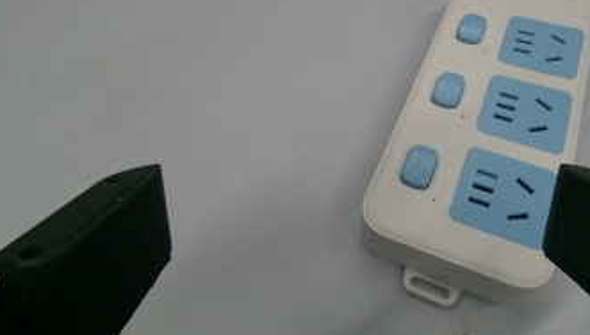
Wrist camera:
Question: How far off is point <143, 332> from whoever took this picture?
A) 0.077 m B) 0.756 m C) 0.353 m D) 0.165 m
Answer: D

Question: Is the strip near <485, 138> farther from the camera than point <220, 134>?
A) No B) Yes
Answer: A

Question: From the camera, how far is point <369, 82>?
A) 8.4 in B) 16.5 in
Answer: A

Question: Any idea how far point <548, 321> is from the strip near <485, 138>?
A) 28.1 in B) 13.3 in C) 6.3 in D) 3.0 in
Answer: D

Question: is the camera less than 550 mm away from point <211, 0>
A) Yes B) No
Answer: A

